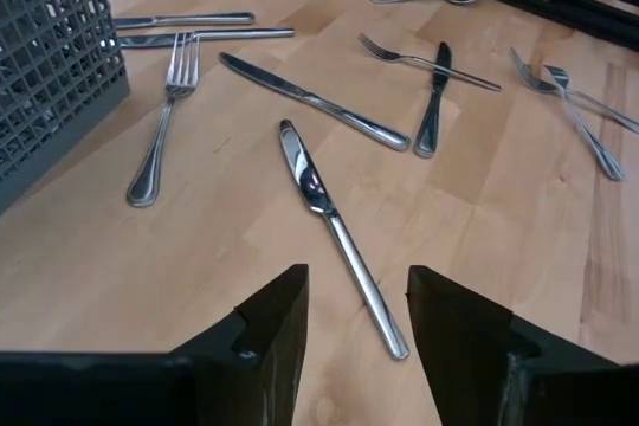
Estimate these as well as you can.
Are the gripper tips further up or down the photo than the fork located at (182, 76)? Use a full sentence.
In the photo, the gripper tips appear further down.

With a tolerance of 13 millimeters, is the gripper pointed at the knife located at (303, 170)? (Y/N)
N

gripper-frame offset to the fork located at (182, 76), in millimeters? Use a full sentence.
135 millimeters to the left, 58 millimeters up and 294 millimeters forward to get there.

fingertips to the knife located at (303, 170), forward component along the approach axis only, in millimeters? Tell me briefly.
Something like 208 millimeters.

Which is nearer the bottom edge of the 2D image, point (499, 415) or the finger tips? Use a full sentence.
Point (499, 415) is nearer the bottom of the 2D image than the finger tips.

